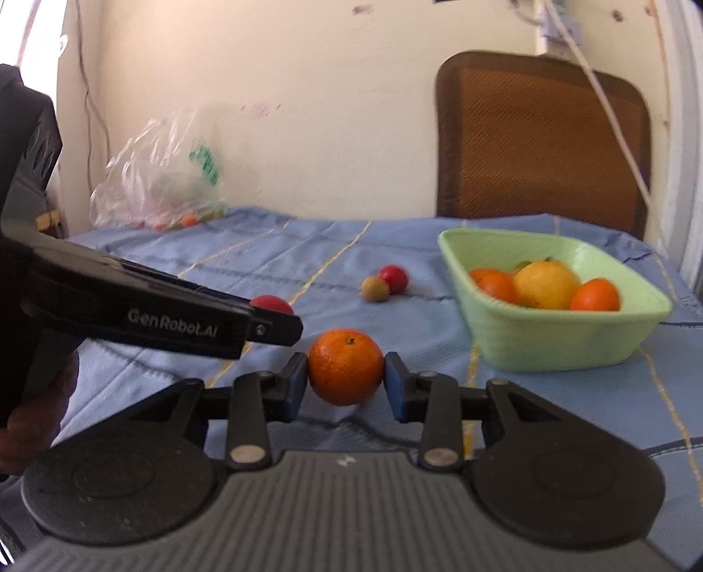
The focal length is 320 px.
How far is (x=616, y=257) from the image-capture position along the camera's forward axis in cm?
36.0

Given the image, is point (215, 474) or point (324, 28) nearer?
point (215, 474)

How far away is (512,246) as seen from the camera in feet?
0.983

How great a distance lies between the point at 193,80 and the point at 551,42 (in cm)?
66.7

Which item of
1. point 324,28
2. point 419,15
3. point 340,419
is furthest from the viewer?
point 324,28

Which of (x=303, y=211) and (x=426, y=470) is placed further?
(x=303, y=211)

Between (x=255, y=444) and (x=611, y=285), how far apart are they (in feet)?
0.686

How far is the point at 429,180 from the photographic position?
1.630ft

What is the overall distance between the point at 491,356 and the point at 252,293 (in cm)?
21.4

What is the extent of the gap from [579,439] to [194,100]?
754 millimetres

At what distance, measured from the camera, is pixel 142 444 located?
5.2cm

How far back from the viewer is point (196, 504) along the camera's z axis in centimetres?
4.0

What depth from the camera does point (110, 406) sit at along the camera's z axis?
0.520 feet

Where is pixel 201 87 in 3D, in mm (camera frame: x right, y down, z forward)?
(-292, -402, 547)

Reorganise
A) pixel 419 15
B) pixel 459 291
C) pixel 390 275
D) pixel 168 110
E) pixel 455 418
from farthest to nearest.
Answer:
pixel 168 110 → pixel 419 15 → pixel 390 275 → pixel 459 291 → pixel 455 418

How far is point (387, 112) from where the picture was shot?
47.4 cm

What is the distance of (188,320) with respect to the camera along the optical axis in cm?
9.2

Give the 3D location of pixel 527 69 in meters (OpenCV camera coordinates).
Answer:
(0.270, -0.312, 0.349)

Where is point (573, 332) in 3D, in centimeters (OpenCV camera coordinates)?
(13.3, 2.9, 15.5)

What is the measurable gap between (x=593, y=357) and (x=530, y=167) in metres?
0.352

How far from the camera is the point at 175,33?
1.658 ft

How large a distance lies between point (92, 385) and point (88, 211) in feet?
2.658

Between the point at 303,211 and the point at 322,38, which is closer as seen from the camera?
the point at 322,38
